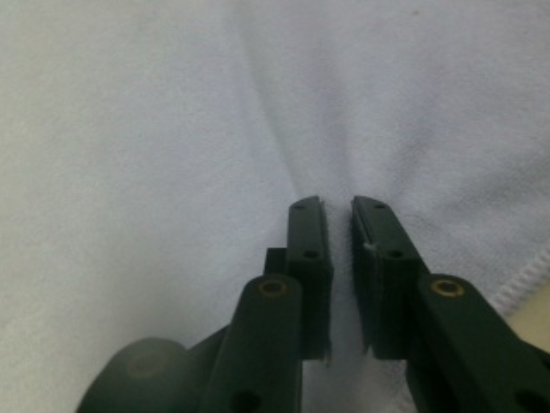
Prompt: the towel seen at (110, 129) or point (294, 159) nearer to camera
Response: point (294, 159)

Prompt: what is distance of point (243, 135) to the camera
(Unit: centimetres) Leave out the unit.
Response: 15.8

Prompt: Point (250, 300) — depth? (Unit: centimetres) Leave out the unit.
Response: 6.6

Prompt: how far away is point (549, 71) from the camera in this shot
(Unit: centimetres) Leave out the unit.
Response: 12.4

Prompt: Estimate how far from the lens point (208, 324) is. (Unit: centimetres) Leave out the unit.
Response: 12.7

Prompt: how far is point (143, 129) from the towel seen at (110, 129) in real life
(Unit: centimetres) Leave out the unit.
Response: 1.7

